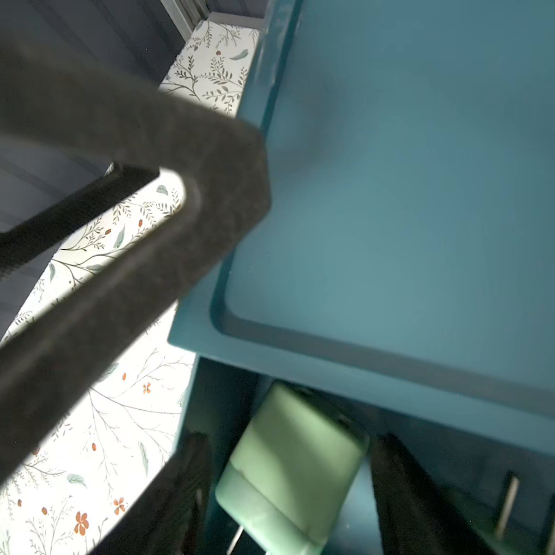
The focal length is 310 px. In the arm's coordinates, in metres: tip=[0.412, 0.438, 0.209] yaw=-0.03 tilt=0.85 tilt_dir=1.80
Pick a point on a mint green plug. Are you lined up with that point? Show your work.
Mint green plug: pixel (291, 467)
Where the gripper would land if it went straight down: (306, 445)
Offset right in the image ≈ -0.006 m
Offset up in the image ≈ -0.006 m
Image right, in the arm's axes = (cos(yaw), sin(yaw)) = (cos(-0.03), sin(-0.03)) = (1.000, -0.030)
Image up, in the arm's axes = (-sin(yaw), cos(yaw)) = (0.030, 1.000)
Move = offset right × image right + offset up × image up = -0.006 × (1.000, -0.030) + (-0.006) × (0.030, 1.000) = (-0.006, -0.006) m
New position = tip + move = (0.412, 0.438) + (-0.006, -0.006) = (0.406, 0.432) m
Distance to move = √((-0.006)² + (-0.006)²) = 0.008 m
Lined up (within 0.02 m)? 0.008 < 0.02, so yes
